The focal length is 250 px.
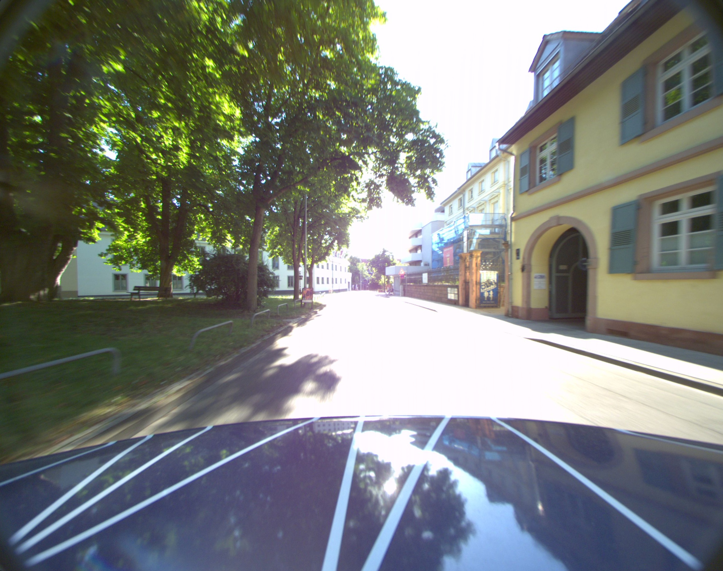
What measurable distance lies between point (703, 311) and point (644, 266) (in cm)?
155

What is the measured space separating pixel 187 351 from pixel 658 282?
1116cm

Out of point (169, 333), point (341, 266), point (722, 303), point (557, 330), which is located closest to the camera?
point (722, 303)

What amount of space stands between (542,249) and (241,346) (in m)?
11.5

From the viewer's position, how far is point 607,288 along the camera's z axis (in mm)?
7294

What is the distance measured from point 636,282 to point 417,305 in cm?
1351

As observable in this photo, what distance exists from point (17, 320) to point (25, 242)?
3720 millimetres

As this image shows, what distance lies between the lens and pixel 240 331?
824cm

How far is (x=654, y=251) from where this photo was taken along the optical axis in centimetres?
639

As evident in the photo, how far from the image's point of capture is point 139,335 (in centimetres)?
674

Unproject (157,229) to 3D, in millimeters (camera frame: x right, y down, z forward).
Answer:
(-14935, -4293, 18467)

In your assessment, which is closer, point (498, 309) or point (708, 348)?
point (708, 348)

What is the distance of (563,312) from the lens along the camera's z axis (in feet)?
34.8

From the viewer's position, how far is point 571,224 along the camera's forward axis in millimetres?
8464

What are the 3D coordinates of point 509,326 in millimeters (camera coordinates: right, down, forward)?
(5889, 1539, 10179)

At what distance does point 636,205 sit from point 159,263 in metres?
25.6

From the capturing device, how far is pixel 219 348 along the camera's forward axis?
6.00 meters

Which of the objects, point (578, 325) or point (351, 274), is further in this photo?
point (351, 274)

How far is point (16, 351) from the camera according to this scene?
464 centimetres

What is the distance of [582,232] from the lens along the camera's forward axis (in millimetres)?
8074

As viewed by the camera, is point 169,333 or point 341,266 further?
point 341,266

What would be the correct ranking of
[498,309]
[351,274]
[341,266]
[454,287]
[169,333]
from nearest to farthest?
1. [169,333]
2. [498,309]
3. [454,287]
4. [341,266]
5. [351,274]

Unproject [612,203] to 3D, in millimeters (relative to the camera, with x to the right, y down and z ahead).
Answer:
(7087, -2403, 7211)
